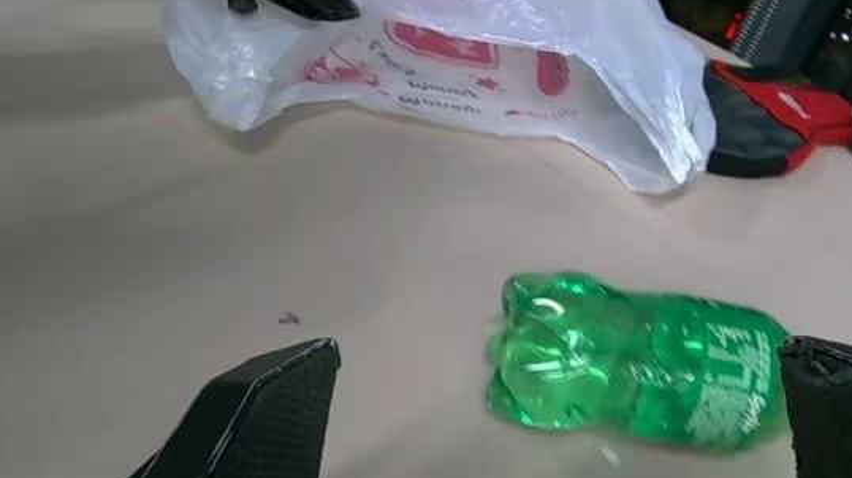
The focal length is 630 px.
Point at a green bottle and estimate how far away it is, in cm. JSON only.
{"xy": [650, 367], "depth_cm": 22.8}
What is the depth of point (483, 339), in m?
0.27
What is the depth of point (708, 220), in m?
0.40
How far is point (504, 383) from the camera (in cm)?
23.4
